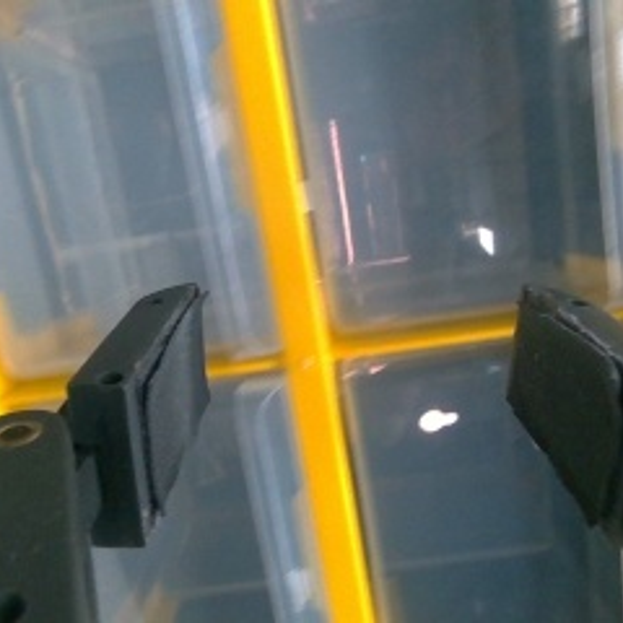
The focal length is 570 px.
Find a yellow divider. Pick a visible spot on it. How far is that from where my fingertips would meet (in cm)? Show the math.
Where the fingertips would meet: pixel (357, 344), depth ≈ 11.2 cm
Yellow divider: pixel (284, 195), depth ≈ 14.3 cm
Forward = object depth - fingertip depth = 14.3 - 11.2 = 3.1 cm
Right of the fingertips ≈ -1.6 cm
Down from the fingertips ≈ -3.6 cm
Straight-line distance = sqrt(forward^2 + right^2 + down^2) = sqrt(3.1^2 + (-1.6)^2 + (-3.6)^2) = 5.0 cm
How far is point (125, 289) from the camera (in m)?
0.15
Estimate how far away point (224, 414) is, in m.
0.15
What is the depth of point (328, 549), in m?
0.16
